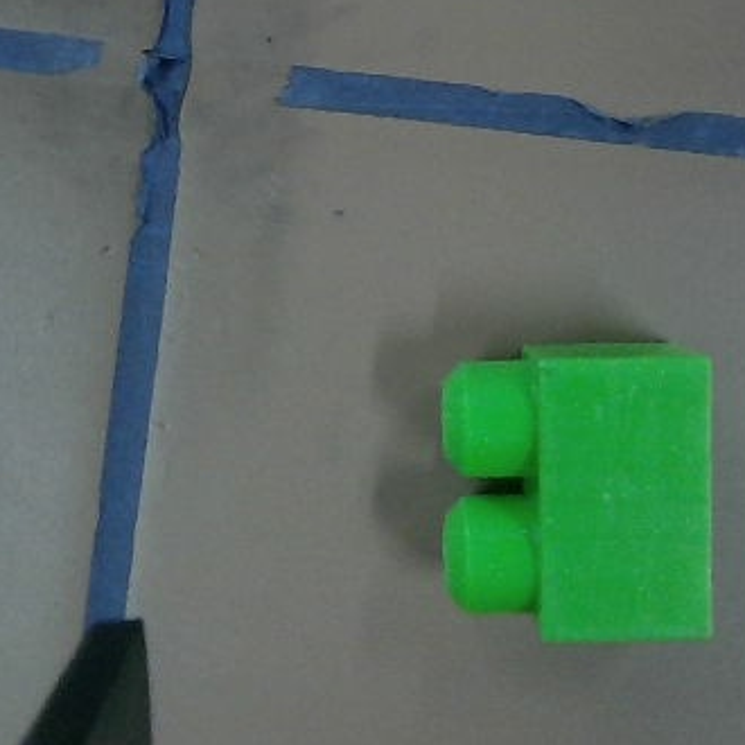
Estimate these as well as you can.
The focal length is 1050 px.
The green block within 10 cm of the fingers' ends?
yes

